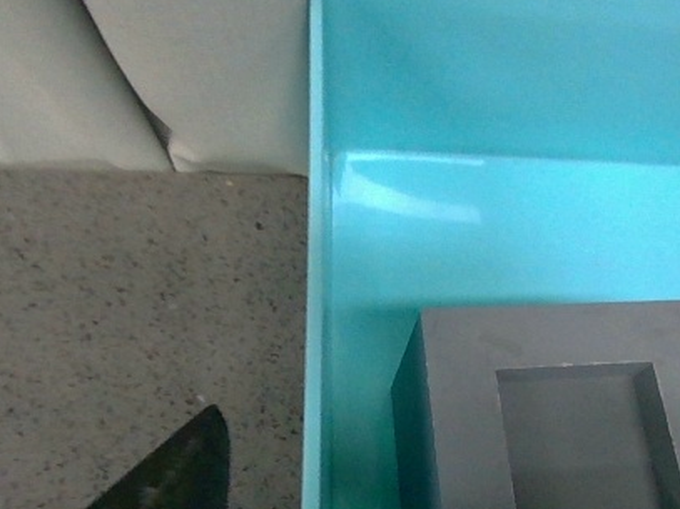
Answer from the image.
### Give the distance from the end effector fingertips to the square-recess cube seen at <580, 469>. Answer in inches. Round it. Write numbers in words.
four inches

